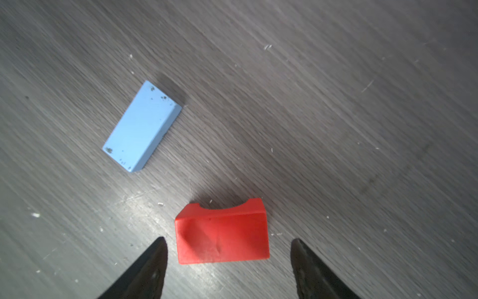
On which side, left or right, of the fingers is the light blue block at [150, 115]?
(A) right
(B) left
(B) left
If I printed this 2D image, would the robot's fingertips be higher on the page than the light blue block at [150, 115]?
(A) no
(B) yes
(A) no
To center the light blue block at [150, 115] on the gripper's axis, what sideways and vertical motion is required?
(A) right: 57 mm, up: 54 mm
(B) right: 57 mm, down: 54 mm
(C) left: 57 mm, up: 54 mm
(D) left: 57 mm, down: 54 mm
(C) left: 57 mm, up: 54 mm
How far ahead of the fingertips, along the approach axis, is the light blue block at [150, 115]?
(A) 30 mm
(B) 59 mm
(B) 59 mm
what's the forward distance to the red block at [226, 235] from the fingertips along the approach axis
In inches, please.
0.3 in
